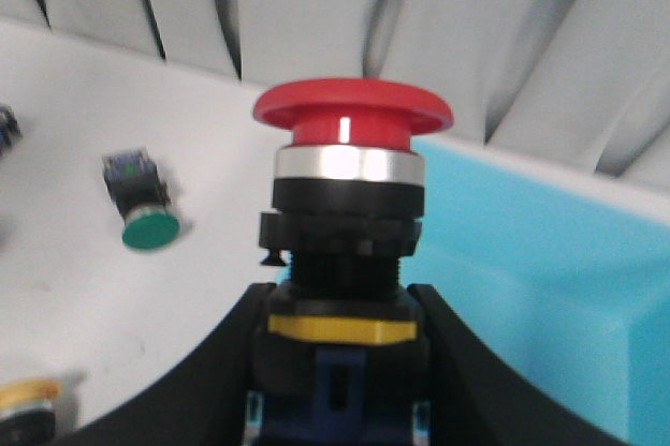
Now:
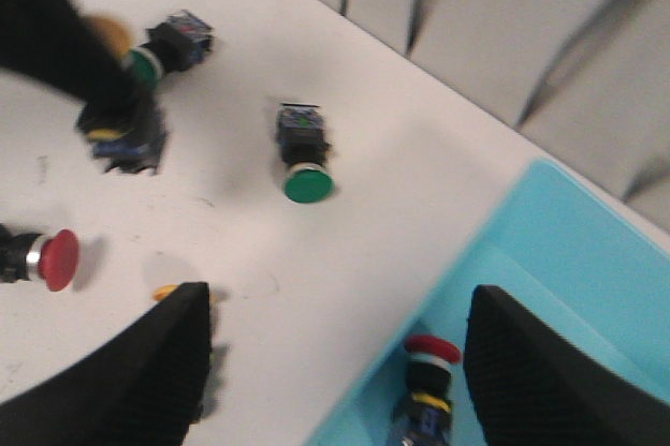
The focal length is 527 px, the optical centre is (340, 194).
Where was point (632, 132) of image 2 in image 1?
[456, 77]
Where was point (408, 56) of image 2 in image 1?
[239, 74]
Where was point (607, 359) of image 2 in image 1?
[508, 299]
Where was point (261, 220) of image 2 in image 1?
[109, 283]
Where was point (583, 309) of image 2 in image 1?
[468, 258]
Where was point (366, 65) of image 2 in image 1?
[195, 98]
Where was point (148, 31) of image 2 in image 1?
out of view
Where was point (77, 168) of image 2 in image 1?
out of view
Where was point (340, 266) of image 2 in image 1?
[210, 301]
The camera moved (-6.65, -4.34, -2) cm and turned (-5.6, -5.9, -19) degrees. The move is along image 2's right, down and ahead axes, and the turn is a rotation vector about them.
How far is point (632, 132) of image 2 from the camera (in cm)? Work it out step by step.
Match in image 1: (456, 77)
Lens distortion: small
Without the rotation = (456, 77) rotated by (5.6, 5.9, 19) degrees = (560, 74)
Parallax in x = 560 - 632 = -72 px
Pixels from centre = 560 - 340 = 220 px
Depth = (focal length * move right - pixels from centre * move ahead) / parallax = (527 * (-6.65) - 220 * (-2)) / (-72) = (-3504.55 - (-440)) / (-72) = -3064.55 / (-72) = 42.6 cm
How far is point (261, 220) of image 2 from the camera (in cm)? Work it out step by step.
Match in image 1: (109, 283)
Lens distortion: small
Without the rotation = (109, 283) rotated by (5.6, 5.9, 19) degrees = (164, 162)
Parallax in x = 164 - 261 = -97 px
Pixels from centre = 164 - 340 = -176 px
Depth = (focal length * move right - pixels from centre * move ahead) / parallax = (527 * (-6.65) - (-176) * (-2)) / (-97) = (-3504.55 - 352) / (-97) = -3856.55 / (-97) = 39.8 cm
